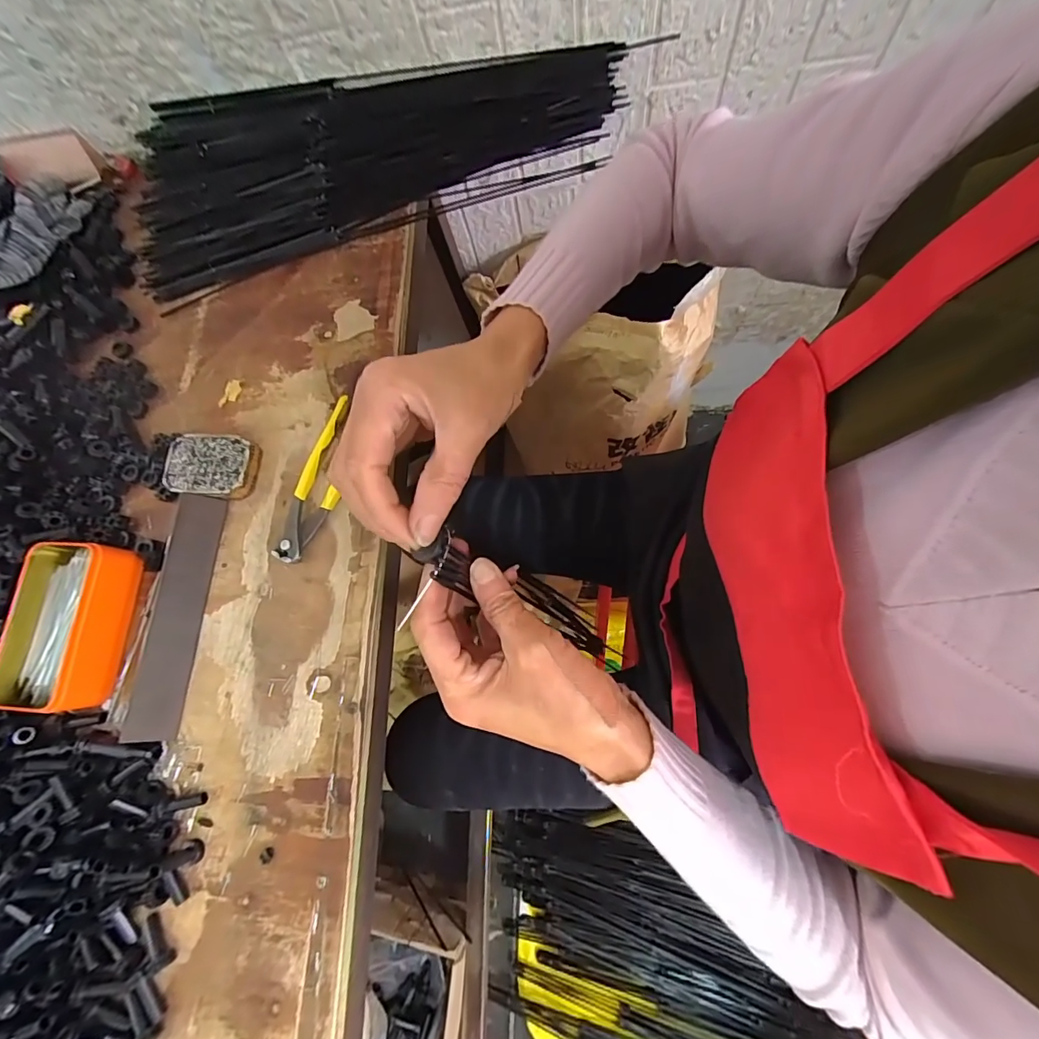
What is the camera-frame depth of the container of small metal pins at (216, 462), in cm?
45.5
